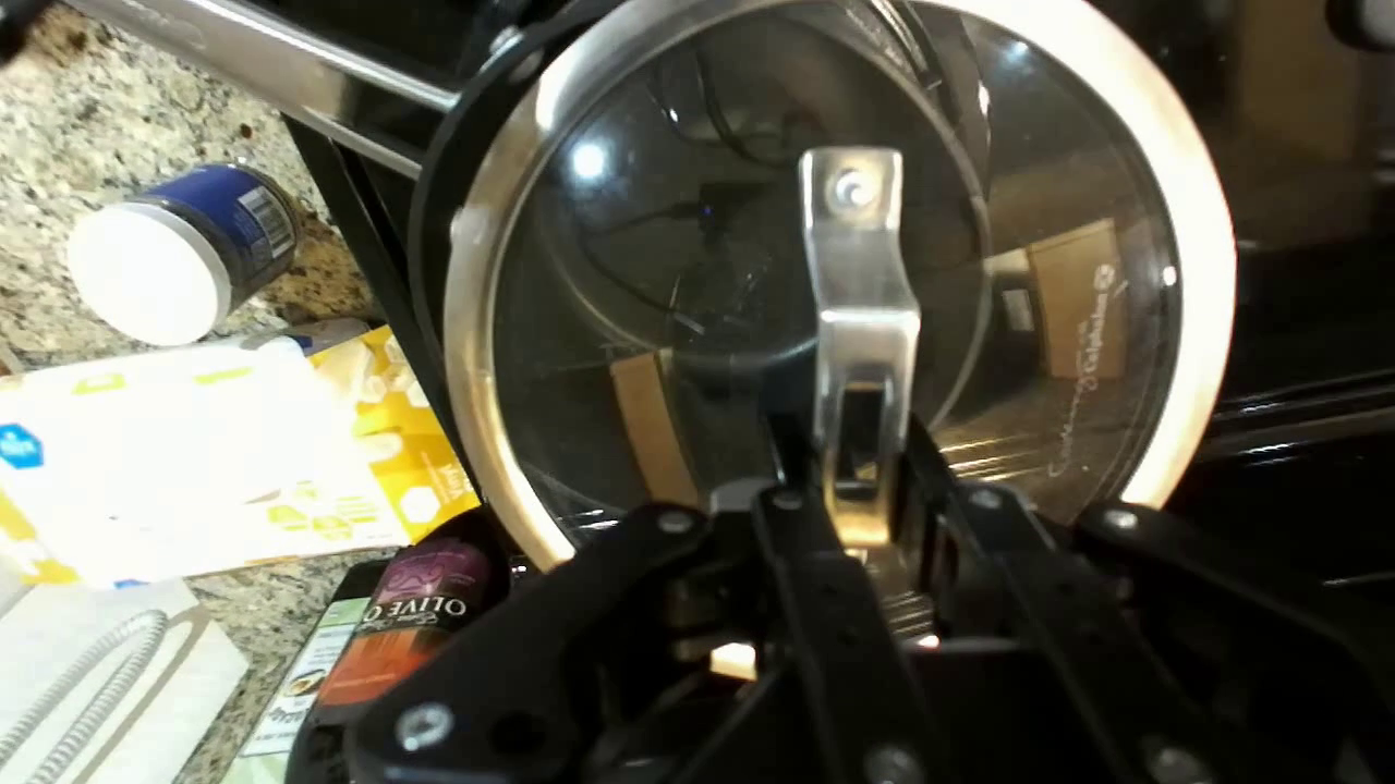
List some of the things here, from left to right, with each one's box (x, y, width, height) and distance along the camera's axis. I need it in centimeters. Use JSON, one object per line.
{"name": "yellow and white package", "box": [0, 328, 477, 258], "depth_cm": 44.0}
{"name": "blue bottle with white cap", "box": [68, 163, 233, 183], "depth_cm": 35.4}
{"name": "black stove", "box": [258, 0, 1137, 585], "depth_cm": 32.4}
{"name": "black frying pan", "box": [408, 0, 208, 371], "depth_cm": 22.8}

